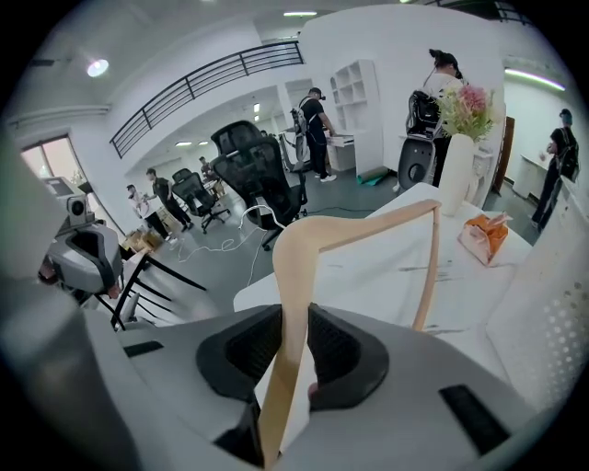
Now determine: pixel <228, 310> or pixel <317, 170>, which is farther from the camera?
Pixel <317, 170>.
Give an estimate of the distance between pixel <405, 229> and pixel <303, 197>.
107.4 cm.
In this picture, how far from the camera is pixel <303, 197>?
127.0 cm.
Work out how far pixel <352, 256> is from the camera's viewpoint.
26.8 cm.
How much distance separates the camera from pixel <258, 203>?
103.4 cm.
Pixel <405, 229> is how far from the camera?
27.2 cm.
